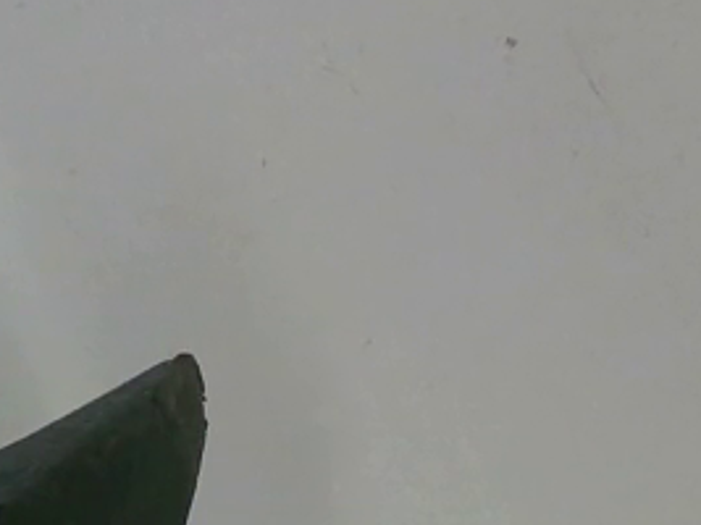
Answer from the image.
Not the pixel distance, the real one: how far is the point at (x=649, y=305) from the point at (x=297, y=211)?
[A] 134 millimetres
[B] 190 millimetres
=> [A]
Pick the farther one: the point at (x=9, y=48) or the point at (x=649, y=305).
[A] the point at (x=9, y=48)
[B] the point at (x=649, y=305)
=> [B]
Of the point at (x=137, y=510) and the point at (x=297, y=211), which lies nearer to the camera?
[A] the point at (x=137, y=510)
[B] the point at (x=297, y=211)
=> [A]
